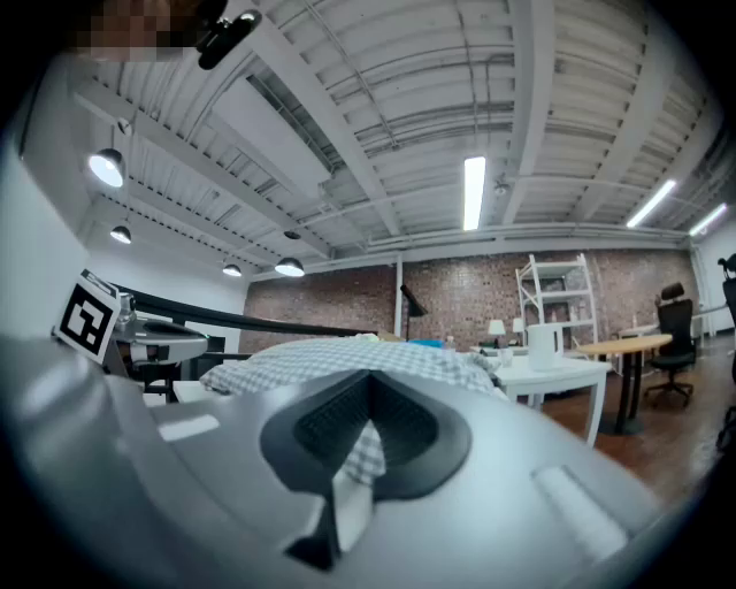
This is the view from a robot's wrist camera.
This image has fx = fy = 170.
the brick wall at (460, 303) depth from viewpoint - 2.77 metres.
pixel (269, 184) z-depth - 2.27 metres.
distance camera to pixel (250, 232) - 3.66 metres.
depth diff pixel (258, 250) - pixel (476, 310) - 1.66 metres.
camera-to-pixel (330, 234) distance - 3.69 metres.
